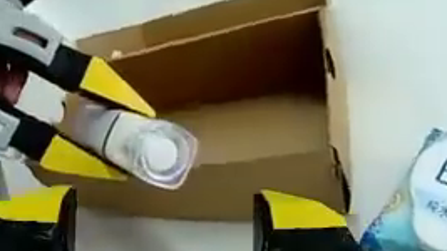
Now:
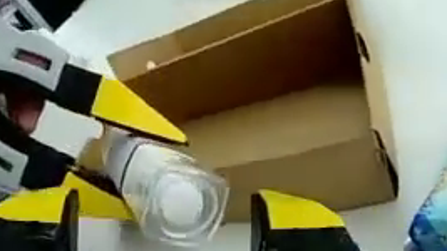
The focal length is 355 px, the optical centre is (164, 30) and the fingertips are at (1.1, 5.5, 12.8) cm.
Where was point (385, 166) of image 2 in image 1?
[339, 181]
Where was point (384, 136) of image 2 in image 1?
[341, 152]
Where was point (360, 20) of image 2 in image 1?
[330, 35]
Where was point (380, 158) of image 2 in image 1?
[335, 173]
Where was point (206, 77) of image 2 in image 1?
[169, 73]
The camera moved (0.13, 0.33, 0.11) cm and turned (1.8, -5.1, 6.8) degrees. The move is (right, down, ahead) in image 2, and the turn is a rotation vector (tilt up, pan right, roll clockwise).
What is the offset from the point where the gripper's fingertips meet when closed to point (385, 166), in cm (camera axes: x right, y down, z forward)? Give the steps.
In image 1: (339, 181)
Lens distortion: too large to triangulate
Estimated depth ≈ 17.7 cm
Right of the camera ≈ 13.7 cm
Down from the camera ≈ 8.4 cm
From the fingertips = (right, down, depth) − fingertips = (13.7, 8.4, 17.7) − (1.1, 5.5, 12.8) = (12.6, 2.9, 4.9) cm
Would the fingertips close on that exact spot? no
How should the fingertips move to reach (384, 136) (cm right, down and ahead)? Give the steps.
In image 1: (341, 152)
Lens distortion: too large to triangulate
Estimated depth ≈ 18.2 cm
Right of the camera ≈ 13.6 cm
Down from the camera ≈ 6.5 cm
From the fingertips = (right, down, depth) − fingertips = (13.6, 6.5, 18.2) − (1.1, 5.5, 12.8) = (12.5, 1.0, 5.4) cm
Would the fingertips close on that exact spot? no
